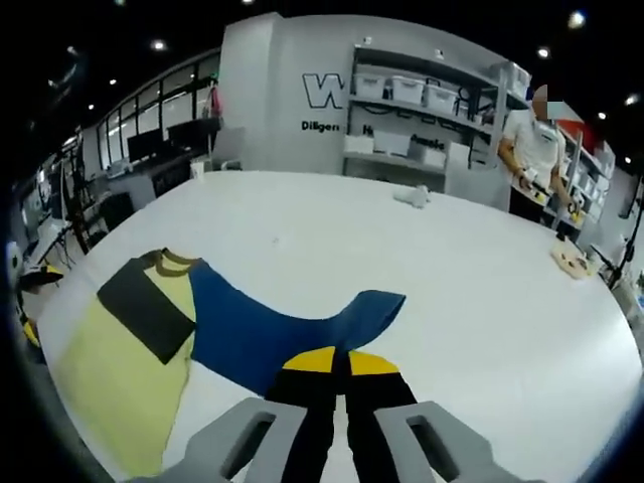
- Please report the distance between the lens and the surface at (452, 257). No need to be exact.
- 47 centimeters
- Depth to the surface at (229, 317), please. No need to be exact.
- 29 centimeters
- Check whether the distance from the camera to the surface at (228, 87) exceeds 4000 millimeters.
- no
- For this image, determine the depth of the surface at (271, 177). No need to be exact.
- 88 centimeters
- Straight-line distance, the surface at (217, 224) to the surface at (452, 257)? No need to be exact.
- 62 centimeters
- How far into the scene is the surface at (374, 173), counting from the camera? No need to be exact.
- 240 centimeters
